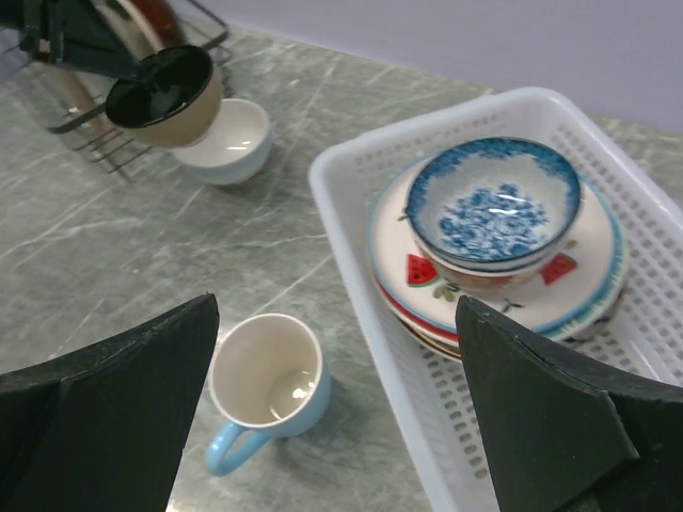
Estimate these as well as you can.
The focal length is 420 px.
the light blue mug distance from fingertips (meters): 0.25
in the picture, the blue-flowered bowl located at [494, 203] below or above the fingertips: above
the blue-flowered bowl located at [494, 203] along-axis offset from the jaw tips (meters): 0.17
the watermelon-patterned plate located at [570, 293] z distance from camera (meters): 0.32
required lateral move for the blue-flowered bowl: right
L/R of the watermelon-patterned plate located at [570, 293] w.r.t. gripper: right
